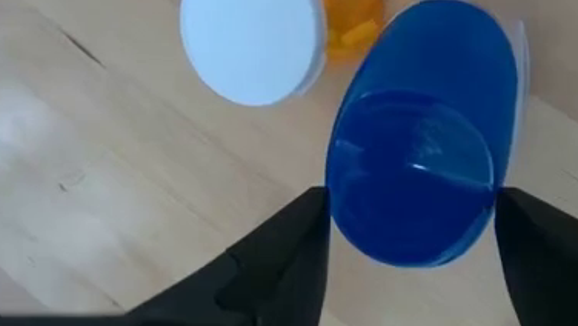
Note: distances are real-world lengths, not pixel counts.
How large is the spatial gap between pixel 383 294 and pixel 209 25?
0.480ft

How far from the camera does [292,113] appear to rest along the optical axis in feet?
0.729

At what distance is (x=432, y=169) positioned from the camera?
0.100 meters

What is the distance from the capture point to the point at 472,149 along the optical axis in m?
0.098

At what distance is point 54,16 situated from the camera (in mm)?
273

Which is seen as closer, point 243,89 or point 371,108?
point 371,108

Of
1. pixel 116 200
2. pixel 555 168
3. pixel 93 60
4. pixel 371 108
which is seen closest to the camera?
pixel 371 108

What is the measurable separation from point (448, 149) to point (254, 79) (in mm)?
68

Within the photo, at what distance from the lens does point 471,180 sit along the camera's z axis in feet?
0.322

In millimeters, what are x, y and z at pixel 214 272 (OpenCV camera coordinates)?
(-10, 14, 70)

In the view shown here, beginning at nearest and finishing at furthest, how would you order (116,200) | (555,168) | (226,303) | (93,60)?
(226,303) < (555,168) < (93,60) < (116,200)

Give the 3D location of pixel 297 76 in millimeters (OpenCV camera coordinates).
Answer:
(3, -25, 140)

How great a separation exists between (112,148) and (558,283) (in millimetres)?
251

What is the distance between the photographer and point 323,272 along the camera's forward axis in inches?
3.69

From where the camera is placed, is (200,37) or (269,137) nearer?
(200,37)

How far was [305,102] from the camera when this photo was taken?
21.7 centimetres

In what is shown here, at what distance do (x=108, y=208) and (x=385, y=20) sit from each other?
195 millimetres

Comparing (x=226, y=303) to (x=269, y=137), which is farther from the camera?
(x=269, y=137)

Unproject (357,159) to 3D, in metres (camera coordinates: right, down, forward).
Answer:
(0.015, -0.001, 0.105)

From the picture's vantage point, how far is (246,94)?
15.0cm

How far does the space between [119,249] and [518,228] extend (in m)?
0.262

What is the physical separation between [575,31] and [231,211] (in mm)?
177

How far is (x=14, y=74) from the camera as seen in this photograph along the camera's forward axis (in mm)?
303
